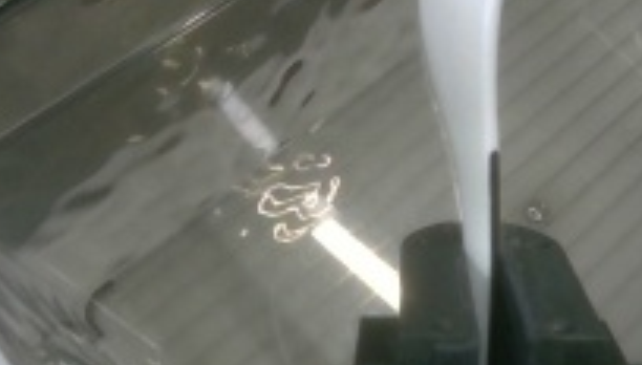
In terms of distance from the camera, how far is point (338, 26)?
0.21 meters

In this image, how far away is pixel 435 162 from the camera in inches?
9.01

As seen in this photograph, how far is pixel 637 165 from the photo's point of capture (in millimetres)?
221

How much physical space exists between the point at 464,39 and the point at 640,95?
0.585 feet

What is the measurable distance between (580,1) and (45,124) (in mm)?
192

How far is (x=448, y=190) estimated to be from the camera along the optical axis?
0.734 ft

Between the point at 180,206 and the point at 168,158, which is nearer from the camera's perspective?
the point at 168,158

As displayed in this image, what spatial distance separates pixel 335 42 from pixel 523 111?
0.07 m

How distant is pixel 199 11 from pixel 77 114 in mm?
37

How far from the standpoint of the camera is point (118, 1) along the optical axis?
0.626 ft

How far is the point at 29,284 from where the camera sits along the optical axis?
0.18 meters

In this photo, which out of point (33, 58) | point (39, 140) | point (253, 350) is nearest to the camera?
point (39, 140)

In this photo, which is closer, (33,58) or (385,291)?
(33,58)

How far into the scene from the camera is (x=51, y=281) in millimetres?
201

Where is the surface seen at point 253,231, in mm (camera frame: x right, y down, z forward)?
(-21, 16, 224)

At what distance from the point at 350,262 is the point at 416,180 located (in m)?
0.04

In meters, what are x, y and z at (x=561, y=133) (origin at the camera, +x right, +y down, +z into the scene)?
(0.083, -0.017, 0.229)

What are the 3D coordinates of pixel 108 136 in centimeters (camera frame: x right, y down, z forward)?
(-5.1, -1.1, 17.7)

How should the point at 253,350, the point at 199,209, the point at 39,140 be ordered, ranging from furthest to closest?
1. the point at 199,209
2. the point at 253,350
3. the point at 39,140

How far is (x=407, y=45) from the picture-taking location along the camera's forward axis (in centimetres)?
24.6

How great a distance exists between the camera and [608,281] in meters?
0.20

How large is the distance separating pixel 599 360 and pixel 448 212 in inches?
6.03

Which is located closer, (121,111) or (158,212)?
(121,111)
